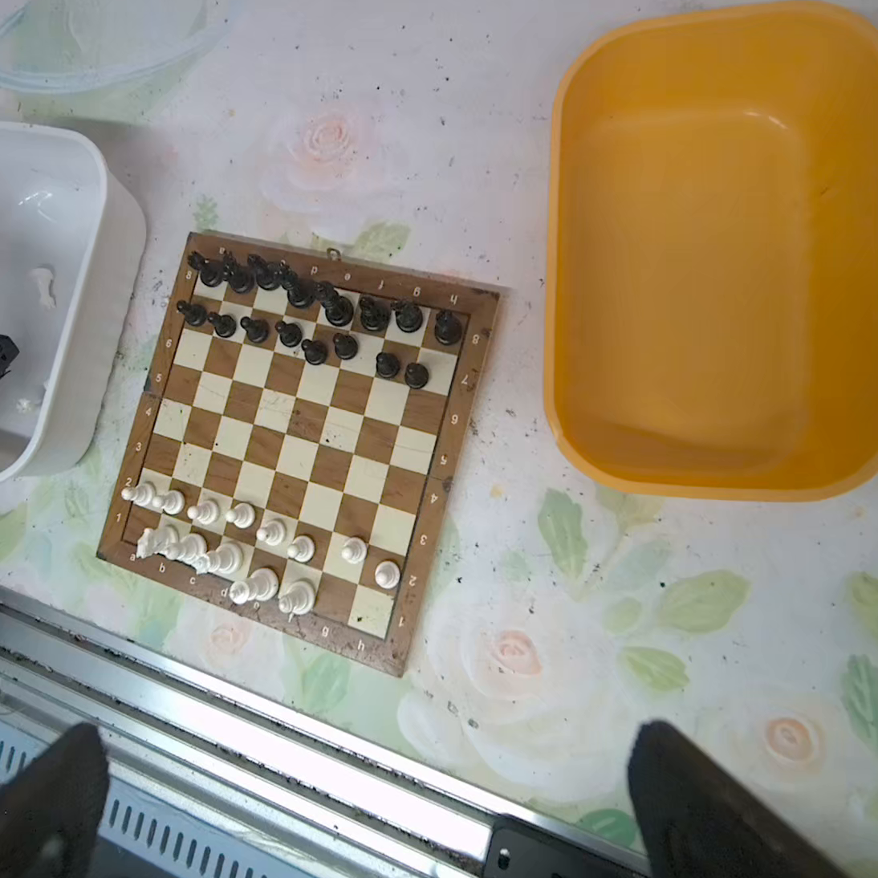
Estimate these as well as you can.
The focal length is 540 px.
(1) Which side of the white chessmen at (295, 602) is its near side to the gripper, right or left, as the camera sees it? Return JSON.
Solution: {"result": "right"}
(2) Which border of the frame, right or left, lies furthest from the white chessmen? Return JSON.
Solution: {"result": "right"}
